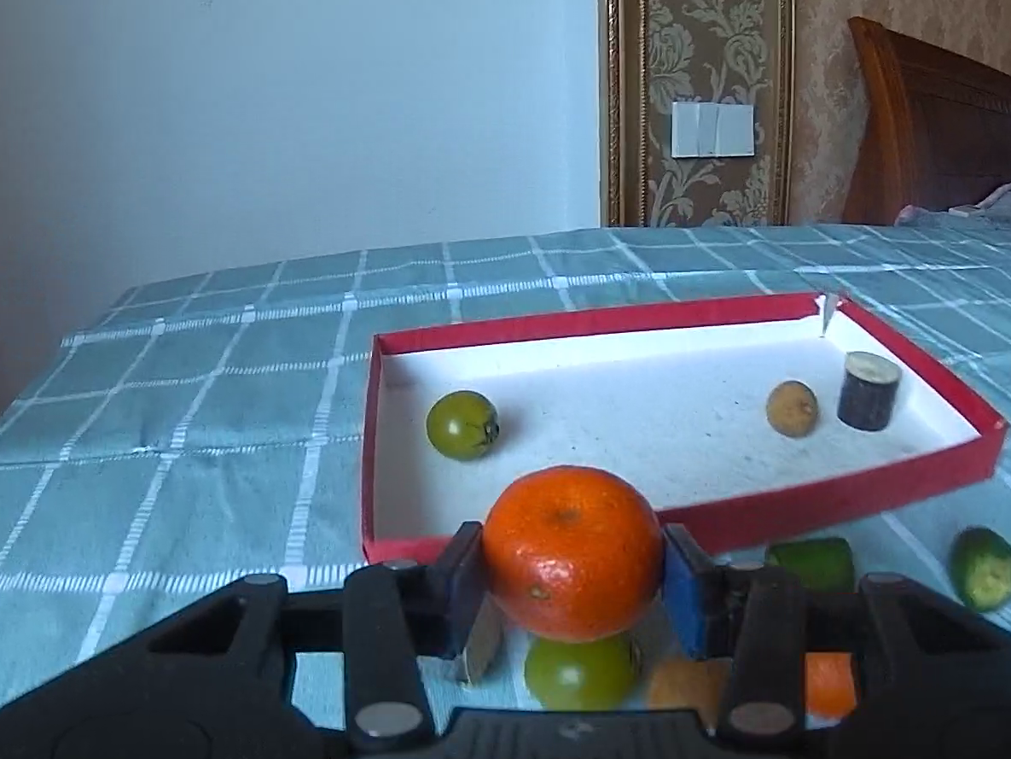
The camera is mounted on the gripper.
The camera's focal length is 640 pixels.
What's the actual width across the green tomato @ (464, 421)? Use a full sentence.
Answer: To fit around the green tomato @ (464, 421), the fingers should spread 34mm.
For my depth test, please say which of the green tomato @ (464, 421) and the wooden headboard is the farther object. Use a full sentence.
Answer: When the green tomato @ (464, 421) and the wooden headboard are compared by camera distance, the farther is the wooden headboard.
